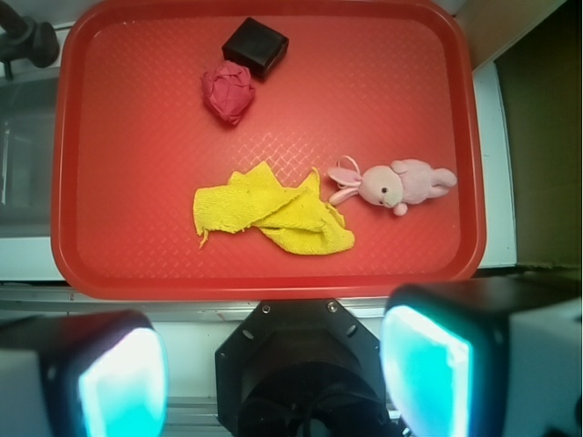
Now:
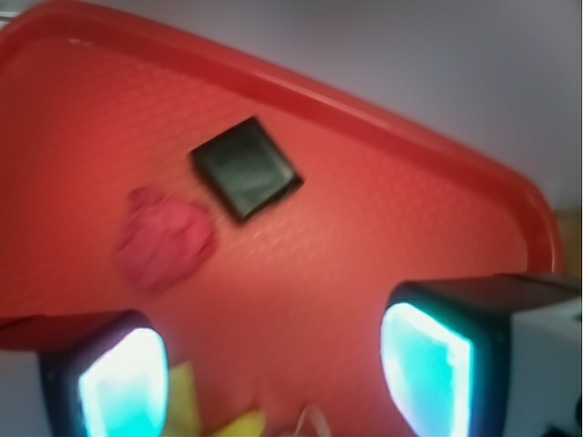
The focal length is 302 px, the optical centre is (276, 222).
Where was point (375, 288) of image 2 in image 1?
[353, 89]
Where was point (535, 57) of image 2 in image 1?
out of view
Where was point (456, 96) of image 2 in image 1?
out of view
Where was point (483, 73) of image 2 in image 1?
out of view
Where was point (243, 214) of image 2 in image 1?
[263, 65]
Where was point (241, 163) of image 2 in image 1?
[252, 41]
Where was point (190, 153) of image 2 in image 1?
[223, 47]
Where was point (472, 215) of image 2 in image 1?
[396, 31]
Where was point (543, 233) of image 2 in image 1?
[446, 25]
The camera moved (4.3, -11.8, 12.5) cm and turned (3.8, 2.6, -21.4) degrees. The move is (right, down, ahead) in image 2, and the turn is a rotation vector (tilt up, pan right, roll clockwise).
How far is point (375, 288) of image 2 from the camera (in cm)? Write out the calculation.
In image 1: (353, 89)
Lens distortion: small
Without the rotation = (353, 89) rotated by (-3.8, -2.6, 21.4) degrees = (375, 146)
Parallax in y = 146 - 288 = -142 px
Pixels from centre = 146 - 222 = -76 px
Depth = (focal length * move down - pixels from centre * move ahead) / parallax = (302 * (-11.8) - (-76) * 12.5) / (-142) = (-3563.6 - (-950)) / (-142) = -2613.6 / (-142) = 18.4 cm
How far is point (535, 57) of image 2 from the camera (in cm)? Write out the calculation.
In image 1: out of view, so can't triangulate
Depth ≈ 21.5 cm
